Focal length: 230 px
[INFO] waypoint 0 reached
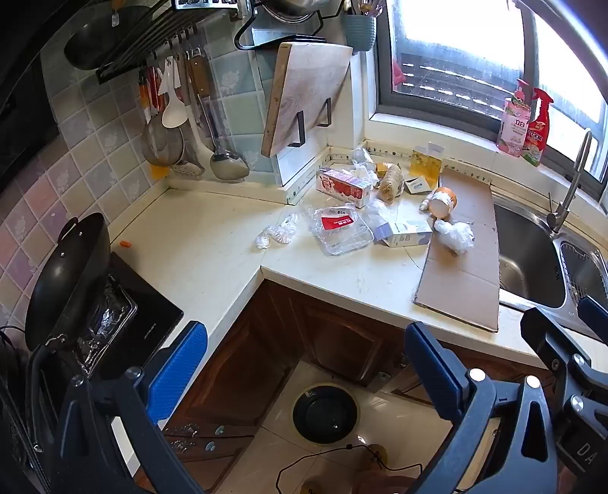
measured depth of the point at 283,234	0.462 meters
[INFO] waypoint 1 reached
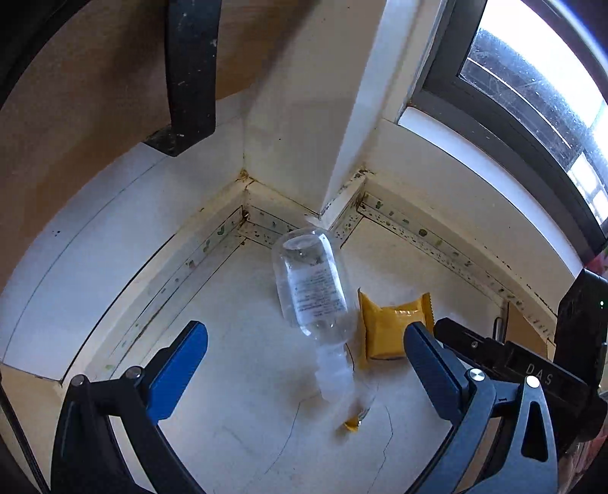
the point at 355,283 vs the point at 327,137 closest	the point at 327,137
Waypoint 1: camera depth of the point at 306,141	0.159 meters
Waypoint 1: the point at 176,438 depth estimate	0.124 meters
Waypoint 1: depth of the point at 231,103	0.143 meters
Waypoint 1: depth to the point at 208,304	0.191 meters
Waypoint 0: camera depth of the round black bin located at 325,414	0.819 meters
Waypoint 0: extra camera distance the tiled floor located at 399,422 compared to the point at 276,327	0.123 meters
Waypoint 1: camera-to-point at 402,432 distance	0.151 meters
